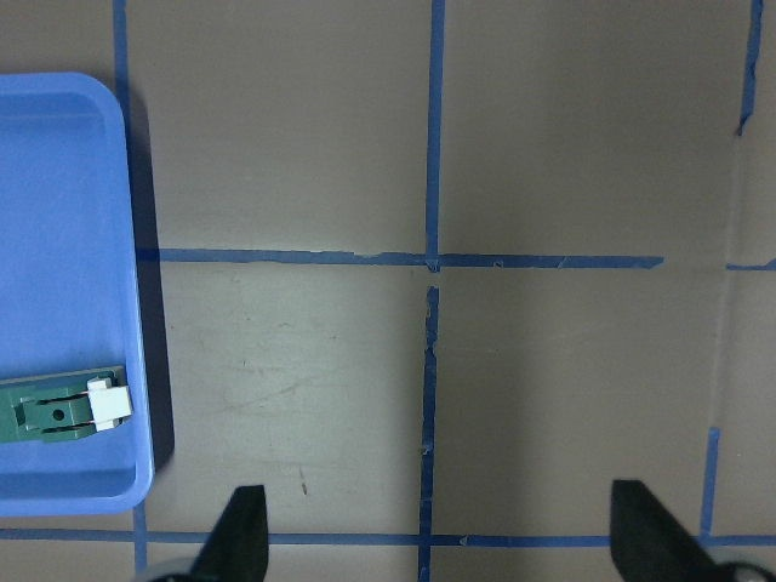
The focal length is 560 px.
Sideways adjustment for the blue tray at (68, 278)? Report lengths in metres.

left by 0.271m

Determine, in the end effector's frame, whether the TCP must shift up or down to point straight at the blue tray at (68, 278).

up

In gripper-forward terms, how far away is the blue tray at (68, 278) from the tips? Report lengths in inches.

around 11.6in

